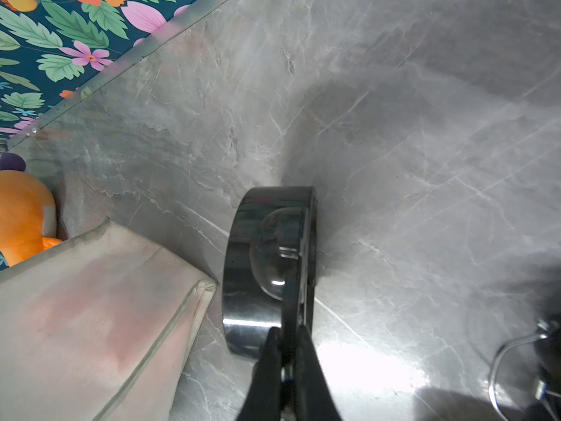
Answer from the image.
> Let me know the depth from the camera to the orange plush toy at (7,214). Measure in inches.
14.1 inches.
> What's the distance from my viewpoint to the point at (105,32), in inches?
11.0 inches.
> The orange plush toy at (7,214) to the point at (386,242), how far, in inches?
20.7 inches.
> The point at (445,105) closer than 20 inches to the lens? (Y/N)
Y.
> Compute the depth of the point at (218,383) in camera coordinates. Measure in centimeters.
27.9 centimeters.
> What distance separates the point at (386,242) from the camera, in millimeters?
182 millimeters.
